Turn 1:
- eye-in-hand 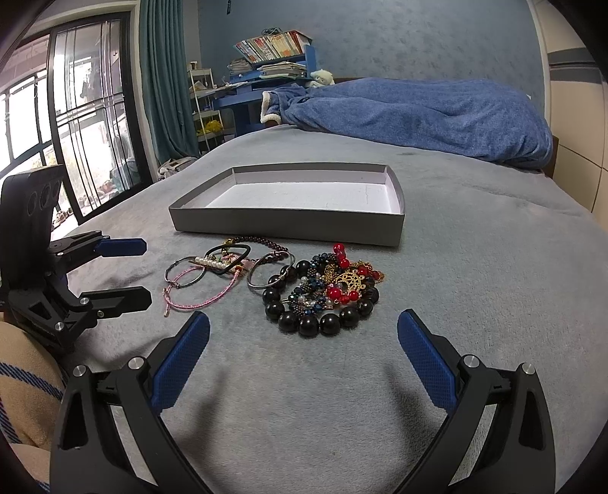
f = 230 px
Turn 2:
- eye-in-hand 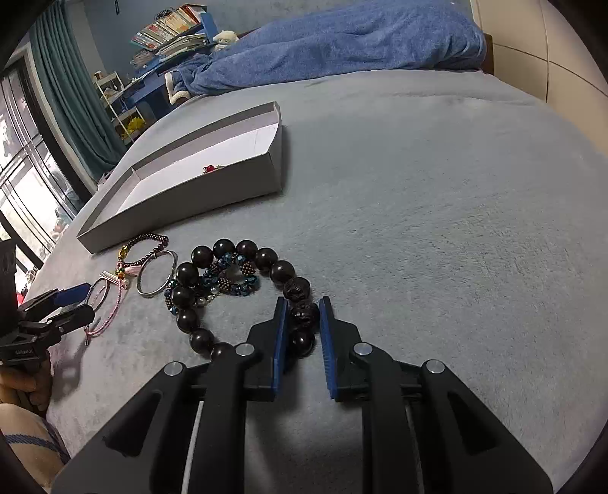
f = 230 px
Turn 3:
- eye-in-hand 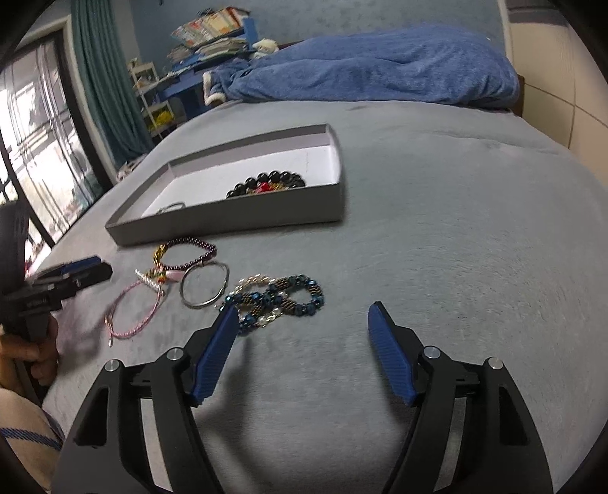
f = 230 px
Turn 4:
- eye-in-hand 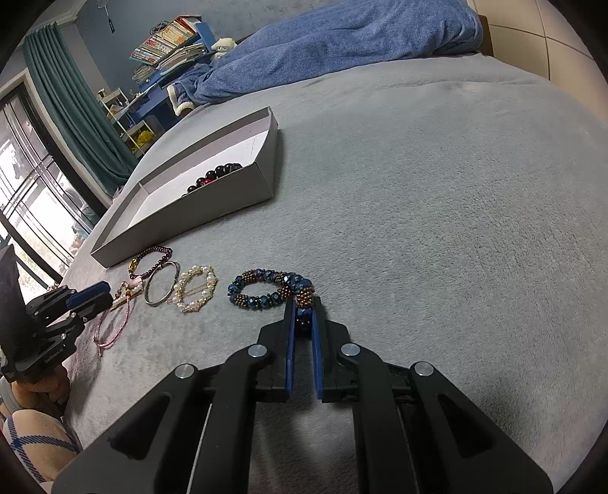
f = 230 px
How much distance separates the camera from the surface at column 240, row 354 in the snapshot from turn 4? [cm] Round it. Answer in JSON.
{"answer_cm": 7}
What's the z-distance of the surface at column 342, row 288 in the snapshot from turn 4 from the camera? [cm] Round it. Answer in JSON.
{"answer_cm": 12}
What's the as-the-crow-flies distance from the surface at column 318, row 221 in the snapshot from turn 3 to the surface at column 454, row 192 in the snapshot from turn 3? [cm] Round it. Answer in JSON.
{"answer_cm": 15}
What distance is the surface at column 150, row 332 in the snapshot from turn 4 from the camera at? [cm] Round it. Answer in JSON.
{"answer_cm": 15}
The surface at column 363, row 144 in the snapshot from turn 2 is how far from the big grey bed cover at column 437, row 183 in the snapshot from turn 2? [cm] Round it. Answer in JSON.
{"answer_cm": 10}
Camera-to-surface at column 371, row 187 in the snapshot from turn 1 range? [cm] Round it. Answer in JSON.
{"answer_cm": 36}
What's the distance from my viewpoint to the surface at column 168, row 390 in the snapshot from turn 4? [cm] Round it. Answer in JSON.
{"answer_cm": 5}
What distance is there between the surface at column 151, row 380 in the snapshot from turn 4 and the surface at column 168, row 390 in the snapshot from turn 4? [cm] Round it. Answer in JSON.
{"answer_cm": 10}
